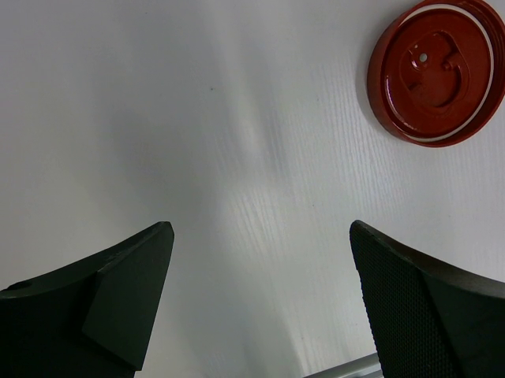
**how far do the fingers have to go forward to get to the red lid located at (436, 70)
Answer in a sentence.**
Depth-wise, along the approach, the red lid located at (436, 70) lies in front of the fingers by 0.161 metres.

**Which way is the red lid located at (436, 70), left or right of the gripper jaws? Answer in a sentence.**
With the gripper as reference, the red lid located at (436, 70) sits to the right.

